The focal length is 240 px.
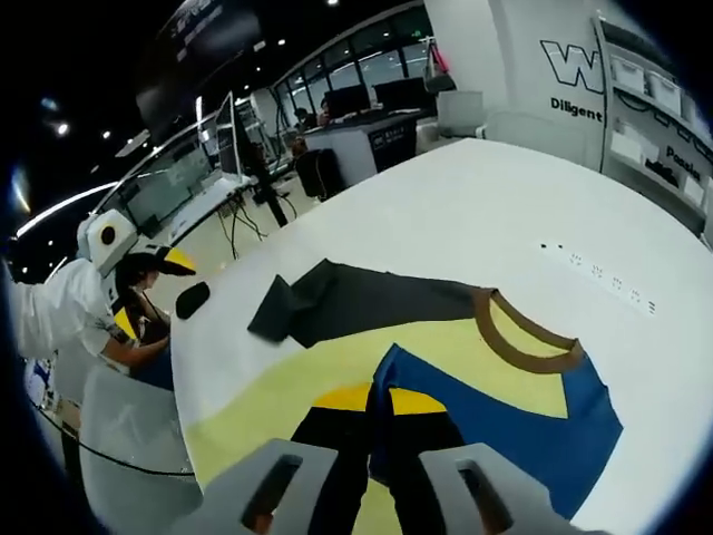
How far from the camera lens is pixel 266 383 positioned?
9.27 inches

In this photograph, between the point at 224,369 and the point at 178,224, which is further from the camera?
the point at 178,224

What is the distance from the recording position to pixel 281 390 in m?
0.226

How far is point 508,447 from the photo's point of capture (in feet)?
0.453

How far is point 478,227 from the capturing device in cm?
35.6

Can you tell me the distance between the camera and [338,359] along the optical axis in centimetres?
24.1

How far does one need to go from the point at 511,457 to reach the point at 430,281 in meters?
0.226

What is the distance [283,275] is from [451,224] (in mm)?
301

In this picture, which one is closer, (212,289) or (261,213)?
(212,289)

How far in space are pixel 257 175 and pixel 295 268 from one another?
42.1cm

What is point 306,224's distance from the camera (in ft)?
1.639

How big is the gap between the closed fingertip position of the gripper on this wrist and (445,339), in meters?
0.124

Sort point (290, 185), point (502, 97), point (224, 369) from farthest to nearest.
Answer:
point (290, 185)
point (502, 97)
point (224, 369)

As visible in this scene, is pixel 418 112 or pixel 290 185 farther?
pixel 290 185

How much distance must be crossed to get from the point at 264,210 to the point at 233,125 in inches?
113.84

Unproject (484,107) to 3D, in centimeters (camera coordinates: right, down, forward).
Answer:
(100.1, -151.7, 148.1)

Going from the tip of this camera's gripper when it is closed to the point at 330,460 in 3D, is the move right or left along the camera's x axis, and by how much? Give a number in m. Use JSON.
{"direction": "left", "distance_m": 0.022}

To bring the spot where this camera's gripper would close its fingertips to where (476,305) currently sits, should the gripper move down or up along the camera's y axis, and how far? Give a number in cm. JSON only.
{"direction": "up", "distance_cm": 2.5}

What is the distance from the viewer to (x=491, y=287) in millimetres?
268

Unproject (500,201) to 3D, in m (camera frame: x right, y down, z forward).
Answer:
(0.261, -0.157, 0.401)

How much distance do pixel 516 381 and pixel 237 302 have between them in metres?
0.419

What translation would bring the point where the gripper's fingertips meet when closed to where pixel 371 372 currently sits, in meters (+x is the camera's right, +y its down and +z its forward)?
(-0.010, 0.039, 0.096)

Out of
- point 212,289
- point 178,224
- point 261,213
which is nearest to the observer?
point 212,289

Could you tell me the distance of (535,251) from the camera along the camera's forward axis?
0.289m

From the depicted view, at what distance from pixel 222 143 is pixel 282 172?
3718 millimetres

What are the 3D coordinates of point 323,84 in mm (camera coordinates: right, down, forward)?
(-970, -4031, 3536)

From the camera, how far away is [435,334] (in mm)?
239
